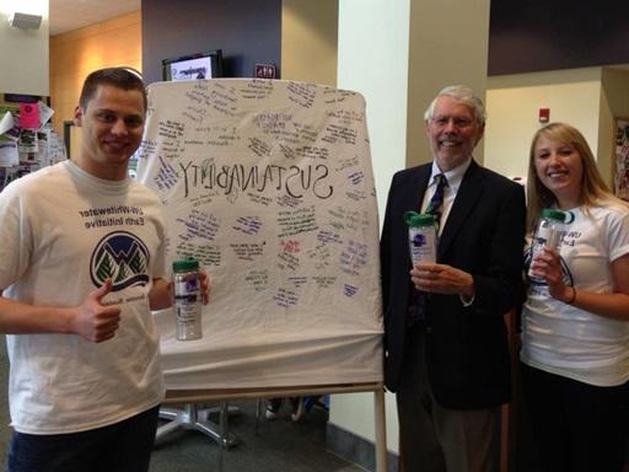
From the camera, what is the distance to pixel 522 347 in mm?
2002

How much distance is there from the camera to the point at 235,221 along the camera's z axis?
6.48 feet

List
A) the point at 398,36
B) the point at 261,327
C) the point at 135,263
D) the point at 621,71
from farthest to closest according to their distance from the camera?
the point at 621,71 → the point at 398,36 → the point at 261,327 → the point at 135,263

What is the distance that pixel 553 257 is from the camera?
171 centimetres

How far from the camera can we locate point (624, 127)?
7.64 meters

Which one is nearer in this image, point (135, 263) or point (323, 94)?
point (135, 263)

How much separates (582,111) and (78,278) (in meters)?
7.03

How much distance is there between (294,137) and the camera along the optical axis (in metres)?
2.06

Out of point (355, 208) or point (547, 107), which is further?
point (547, 107)

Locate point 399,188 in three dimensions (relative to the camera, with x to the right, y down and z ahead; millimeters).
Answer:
(266, -147, 2013)

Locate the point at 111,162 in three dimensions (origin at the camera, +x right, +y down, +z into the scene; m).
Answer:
(-0.46, -0.17, 1.48)

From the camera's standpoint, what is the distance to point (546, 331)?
1894mm

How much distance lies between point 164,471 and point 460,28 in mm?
2417

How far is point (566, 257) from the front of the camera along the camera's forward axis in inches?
73.3

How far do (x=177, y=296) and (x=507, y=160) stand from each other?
714 centimetres

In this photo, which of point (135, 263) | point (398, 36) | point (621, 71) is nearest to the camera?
point (135, 263)

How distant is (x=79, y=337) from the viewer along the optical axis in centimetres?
142

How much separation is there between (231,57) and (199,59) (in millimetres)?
364

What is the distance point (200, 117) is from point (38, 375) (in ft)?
2.97

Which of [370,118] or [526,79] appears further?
[526,79]

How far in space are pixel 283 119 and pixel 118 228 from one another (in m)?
0.74

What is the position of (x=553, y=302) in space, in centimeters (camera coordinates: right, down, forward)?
(70, 20, 188)

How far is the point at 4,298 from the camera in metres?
1.39
